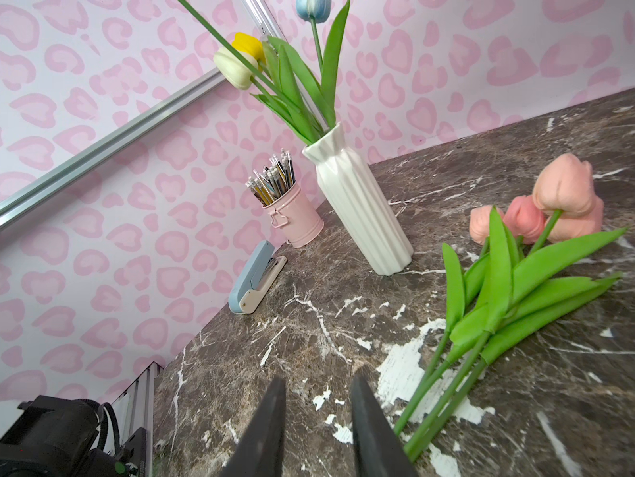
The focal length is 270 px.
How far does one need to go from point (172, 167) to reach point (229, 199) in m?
0.14

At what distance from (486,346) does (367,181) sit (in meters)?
0.18

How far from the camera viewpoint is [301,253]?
57.6 centimetres

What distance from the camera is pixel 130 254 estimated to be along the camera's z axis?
0.59m

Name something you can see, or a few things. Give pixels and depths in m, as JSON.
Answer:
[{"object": "white ribbed vase", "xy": [358, 207], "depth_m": 0.303}, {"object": "blue stapler", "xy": [255, 272], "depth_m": 0.527}, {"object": "pink pen cup", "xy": [296, 215], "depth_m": 0.568}]

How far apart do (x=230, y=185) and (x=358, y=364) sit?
0.56 metres

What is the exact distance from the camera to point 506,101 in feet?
1.54

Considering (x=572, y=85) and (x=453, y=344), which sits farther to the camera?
(x=572, y=85)

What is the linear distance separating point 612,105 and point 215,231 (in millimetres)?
733

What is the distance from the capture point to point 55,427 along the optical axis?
0.934 feet

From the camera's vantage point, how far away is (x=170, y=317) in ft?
2.09

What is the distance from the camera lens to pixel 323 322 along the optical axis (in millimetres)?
359

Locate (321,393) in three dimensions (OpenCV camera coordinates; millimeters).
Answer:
(4, 150, 277)

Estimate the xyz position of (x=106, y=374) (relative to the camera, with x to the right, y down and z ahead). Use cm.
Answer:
(-46.1, 27.6, 57.7)

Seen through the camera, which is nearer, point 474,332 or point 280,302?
point 474,332

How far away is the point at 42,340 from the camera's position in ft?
1.72

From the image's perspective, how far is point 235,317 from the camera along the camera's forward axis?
1.746 feet

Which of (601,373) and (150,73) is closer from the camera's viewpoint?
(601,373)
